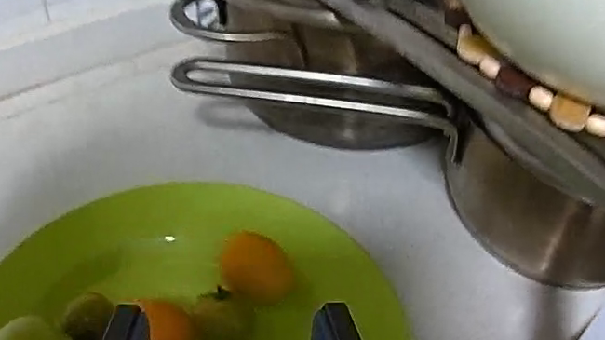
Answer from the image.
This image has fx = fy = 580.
**Question:** Is the smooth round orange located at <255, 265> less than 0.9 in in width? Write 1 for yes and 0 for no.
**Answer:** 0

**Question:** Taking the lime green plate located at <130, 245> as the fixed target, in which direction, right or left, must the smooth round orange located at <255, 265> travel within the frame?
**Answer:** Left.

